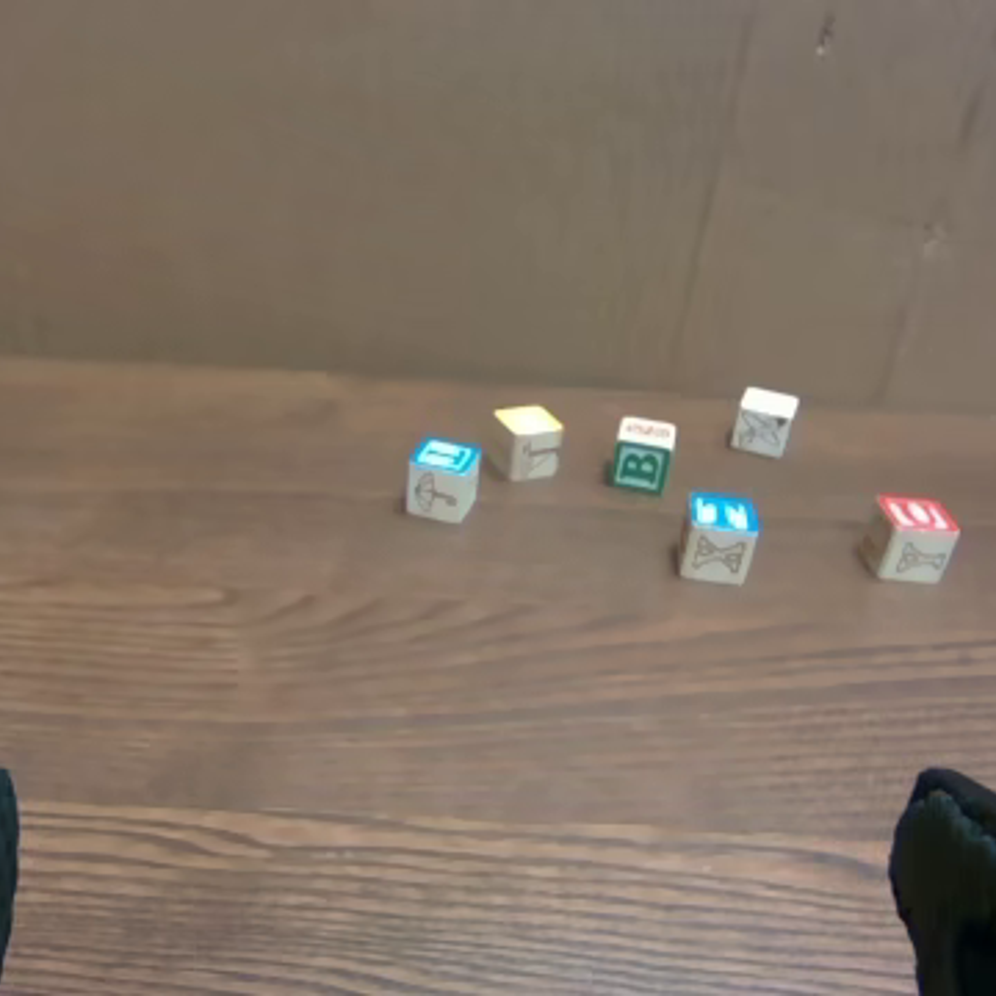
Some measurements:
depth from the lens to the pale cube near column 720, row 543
Somewhere near 0.412 meters.

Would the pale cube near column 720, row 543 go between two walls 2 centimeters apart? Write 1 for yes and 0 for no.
0

